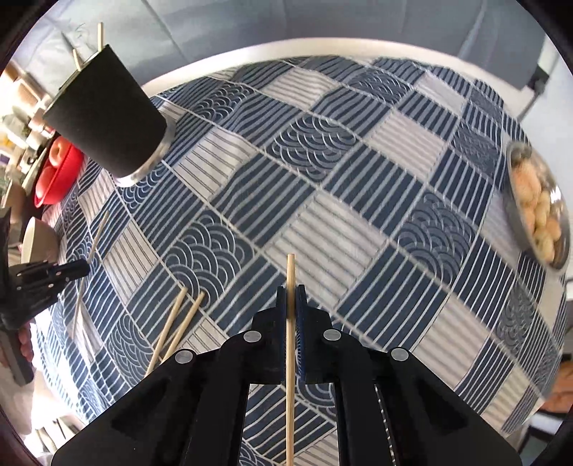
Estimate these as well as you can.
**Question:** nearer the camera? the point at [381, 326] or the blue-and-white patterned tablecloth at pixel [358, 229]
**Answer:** point at [381, 326]

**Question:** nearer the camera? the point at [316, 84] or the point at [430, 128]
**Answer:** point at [430, 128]

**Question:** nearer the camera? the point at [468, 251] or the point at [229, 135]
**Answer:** point at [468, 251]

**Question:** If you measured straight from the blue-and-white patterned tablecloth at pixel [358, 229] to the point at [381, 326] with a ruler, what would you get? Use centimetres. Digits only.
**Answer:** 8.2

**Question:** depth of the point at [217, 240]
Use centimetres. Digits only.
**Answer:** 19.1

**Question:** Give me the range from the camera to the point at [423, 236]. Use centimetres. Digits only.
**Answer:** 16.6

